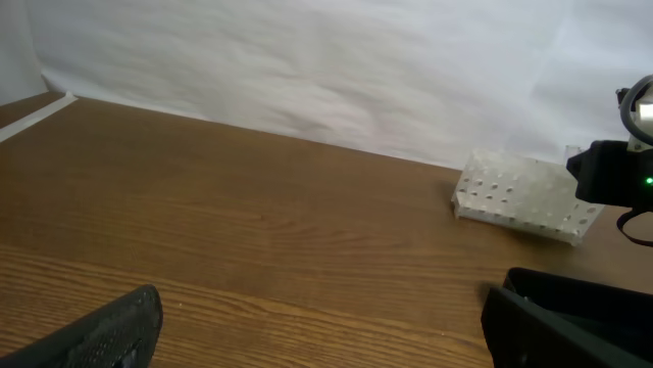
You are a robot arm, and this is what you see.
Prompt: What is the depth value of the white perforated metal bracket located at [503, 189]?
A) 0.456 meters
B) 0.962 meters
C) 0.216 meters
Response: A

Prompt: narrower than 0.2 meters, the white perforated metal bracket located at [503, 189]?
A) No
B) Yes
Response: B

